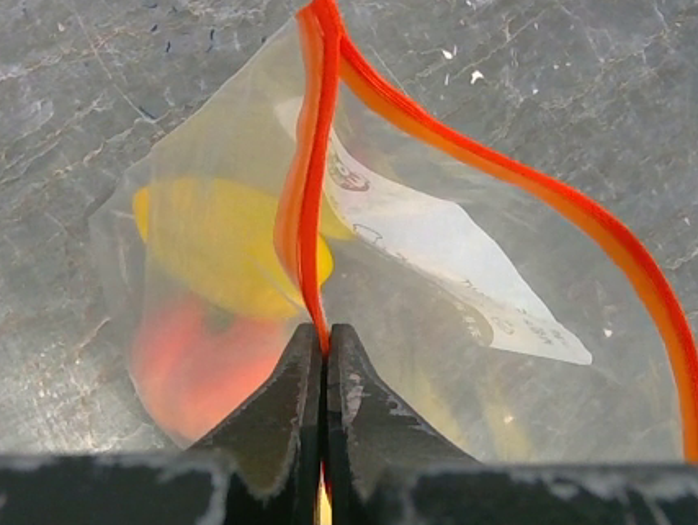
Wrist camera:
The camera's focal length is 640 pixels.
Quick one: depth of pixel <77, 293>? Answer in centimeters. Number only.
35
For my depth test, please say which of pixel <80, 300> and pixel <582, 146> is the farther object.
pixel <582, 146>
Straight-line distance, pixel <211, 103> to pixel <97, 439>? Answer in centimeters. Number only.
20
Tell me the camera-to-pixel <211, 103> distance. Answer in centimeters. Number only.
38
